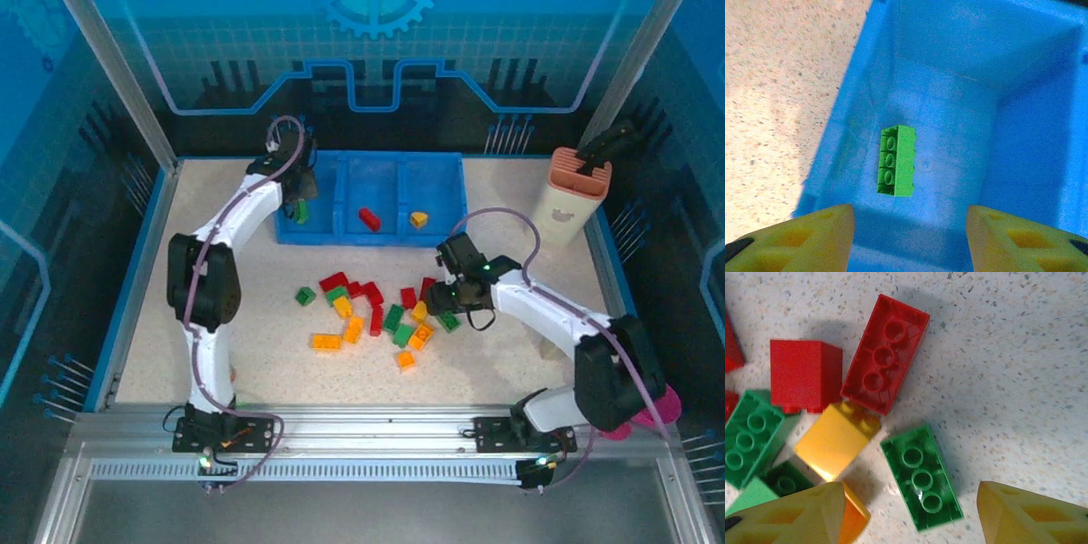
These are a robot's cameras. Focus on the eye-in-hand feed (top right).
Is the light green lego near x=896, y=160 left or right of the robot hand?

Left

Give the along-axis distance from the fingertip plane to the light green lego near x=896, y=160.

4.0 in

